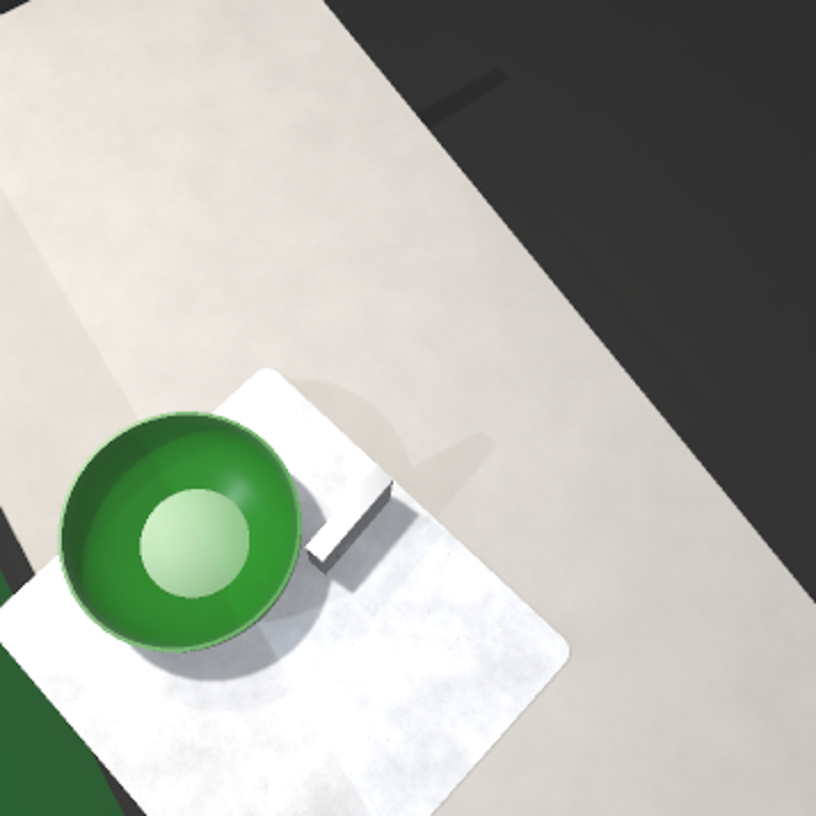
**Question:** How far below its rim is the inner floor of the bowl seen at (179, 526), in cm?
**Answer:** 7.3

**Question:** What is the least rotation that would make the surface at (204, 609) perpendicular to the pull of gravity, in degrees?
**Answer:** 32

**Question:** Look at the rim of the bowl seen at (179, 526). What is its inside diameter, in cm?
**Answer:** 20.7

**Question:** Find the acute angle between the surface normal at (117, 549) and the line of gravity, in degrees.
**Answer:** 34

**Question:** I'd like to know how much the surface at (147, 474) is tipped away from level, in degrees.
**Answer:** 39

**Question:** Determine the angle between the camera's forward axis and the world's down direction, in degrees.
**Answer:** 21

